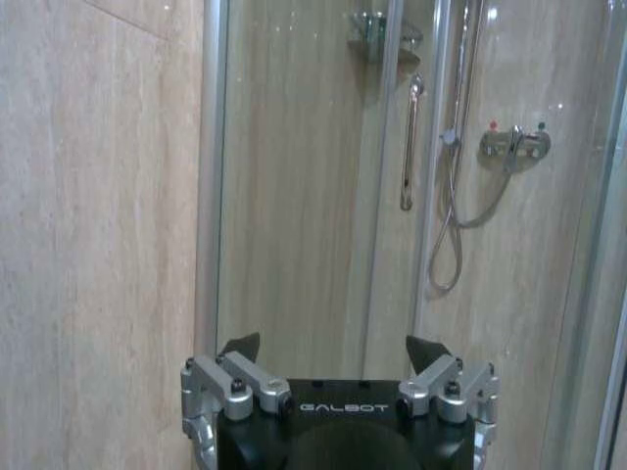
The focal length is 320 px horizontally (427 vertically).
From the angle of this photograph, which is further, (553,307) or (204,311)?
(553,307)

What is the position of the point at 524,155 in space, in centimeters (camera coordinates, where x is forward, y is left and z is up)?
(82.2, -53.8, 16.5)

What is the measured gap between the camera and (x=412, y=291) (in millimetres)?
948

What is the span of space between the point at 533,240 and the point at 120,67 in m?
0.92

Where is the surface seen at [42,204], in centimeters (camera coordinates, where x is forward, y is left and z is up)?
(34.8, 29.5, 2.9)

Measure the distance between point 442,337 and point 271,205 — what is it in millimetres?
595

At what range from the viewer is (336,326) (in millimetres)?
965

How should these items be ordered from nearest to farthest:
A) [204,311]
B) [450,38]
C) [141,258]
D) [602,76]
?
[141,258] < [204,311] < [602,76] < [450,38]

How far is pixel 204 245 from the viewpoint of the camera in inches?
19.96

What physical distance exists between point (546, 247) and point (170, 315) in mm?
863

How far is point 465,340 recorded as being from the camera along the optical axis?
88.7 centimetres

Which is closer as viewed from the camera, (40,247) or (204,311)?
(40,247)

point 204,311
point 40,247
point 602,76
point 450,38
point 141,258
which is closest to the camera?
point 40,247

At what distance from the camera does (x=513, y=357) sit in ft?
2.74

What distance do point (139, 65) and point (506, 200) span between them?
0.85 m

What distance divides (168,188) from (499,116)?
2.696 feet

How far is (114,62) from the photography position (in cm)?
38.8

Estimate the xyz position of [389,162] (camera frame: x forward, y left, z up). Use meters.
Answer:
(0.977, -0.224, 0.179)

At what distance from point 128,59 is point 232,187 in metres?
0.19

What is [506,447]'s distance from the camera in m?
0.85

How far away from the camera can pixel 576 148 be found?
2.558ft

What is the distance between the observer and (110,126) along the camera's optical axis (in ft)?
1.29

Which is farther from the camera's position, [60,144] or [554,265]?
[554,265]
